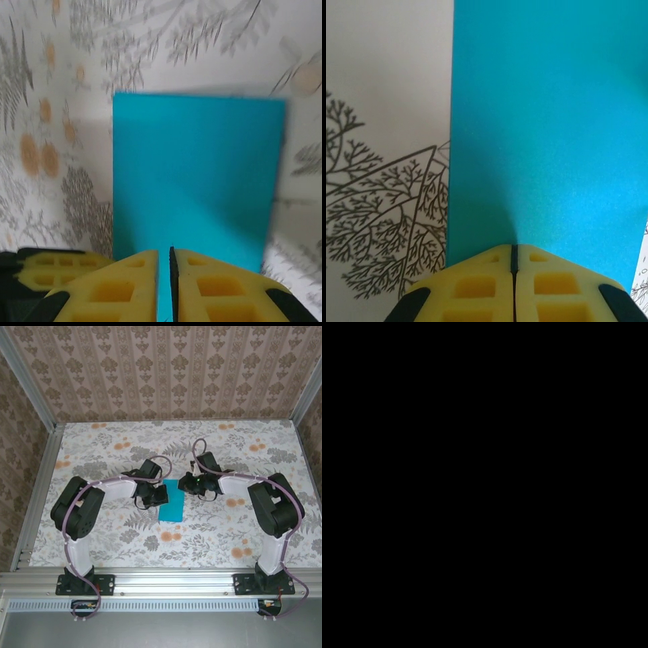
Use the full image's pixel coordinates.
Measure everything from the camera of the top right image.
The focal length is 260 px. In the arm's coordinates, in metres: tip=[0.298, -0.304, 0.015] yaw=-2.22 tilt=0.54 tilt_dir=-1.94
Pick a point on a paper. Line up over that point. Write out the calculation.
Paper: at (560, 134)
Going straight down, the gripper lands at: (512, 255)
Error right in the picture ≈ 0.019 m
Error up in the picture ≈ 0.043 m
Picture right, in the arm's axes = (cos(yaw), sin(yaw)) = (cos(-2.22), sin(-2.22)) = (-0.605, -0.797)
Picture up, in the arm's axes = (-sin(yaw), cos(yaw)) = (0.797, -0.605)
Move = error right · picture right + error up · picture up = 0.019 · (-0.605, -0.797) + 0.043 · (0.797, -0.605) = (0.023, -0.041) m
New position = tip + move = (0.298, -0.304) + (0.023, -0.041) = (0.321, -0.345) m
Distance to move = √(0.023² + (-0.041)²) = 0.047 m
Lined up already (within 0.02 m)? 0.047 ≥ 0.02, so no
